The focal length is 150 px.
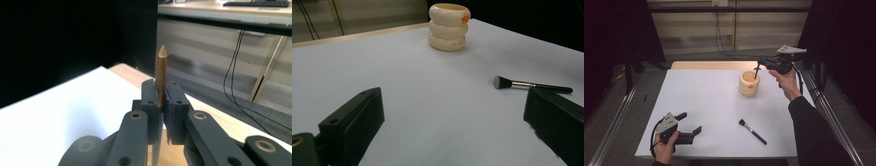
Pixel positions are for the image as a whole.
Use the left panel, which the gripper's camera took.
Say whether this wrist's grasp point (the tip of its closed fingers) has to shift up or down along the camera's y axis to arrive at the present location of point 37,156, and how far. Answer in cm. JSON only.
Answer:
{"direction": "down", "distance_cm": 14.6}

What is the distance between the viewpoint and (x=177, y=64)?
2.064 metres

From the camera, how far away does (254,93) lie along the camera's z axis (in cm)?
132.8

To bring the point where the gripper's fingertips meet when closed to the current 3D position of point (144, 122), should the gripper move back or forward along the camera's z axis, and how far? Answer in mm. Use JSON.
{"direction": "back", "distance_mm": 47}

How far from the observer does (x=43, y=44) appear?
752mm

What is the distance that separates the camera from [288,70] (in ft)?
3.571

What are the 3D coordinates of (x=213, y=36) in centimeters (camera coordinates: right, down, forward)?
(60.6, -41.8, 133.1)

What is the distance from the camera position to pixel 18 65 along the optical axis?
71.0 centimetres

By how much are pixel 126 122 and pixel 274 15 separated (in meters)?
1.311

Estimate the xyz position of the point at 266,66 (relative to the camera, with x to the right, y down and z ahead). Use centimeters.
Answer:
(95.0, -12.9, 116.6)

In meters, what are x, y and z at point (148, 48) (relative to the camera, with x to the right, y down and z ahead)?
(0.027, -0.313, 1.364)

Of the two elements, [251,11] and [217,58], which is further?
[217,58]

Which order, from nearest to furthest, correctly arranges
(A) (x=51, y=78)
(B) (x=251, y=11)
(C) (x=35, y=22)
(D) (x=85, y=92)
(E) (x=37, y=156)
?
(E) (x=37, y=156) → (D) (x=85, y=92) → (C) (x=35, y=22) → (A) (x=51, y=78) → (B) (x=251, y=11)

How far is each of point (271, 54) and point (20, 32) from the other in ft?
5.159

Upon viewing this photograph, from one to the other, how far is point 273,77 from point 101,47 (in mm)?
1336

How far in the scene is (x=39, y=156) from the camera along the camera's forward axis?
12.36 inches

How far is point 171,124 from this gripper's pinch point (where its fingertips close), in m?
0.035

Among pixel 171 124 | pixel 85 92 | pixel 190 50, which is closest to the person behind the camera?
pixel 171 124

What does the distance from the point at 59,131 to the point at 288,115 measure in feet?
5.416

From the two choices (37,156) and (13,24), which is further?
(13,24)

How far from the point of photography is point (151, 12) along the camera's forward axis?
48.20 inches

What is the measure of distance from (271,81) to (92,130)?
1.423 meters

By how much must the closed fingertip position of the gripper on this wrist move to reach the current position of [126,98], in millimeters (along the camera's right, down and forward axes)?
(-67, 38, 340)

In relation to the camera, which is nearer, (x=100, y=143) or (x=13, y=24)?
(x=100, y=143)

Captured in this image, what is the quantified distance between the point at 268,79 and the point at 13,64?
1.693 metres

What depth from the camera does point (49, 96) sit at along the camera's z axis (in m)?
0.484

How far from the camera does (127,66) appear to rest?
66.4 centimetres
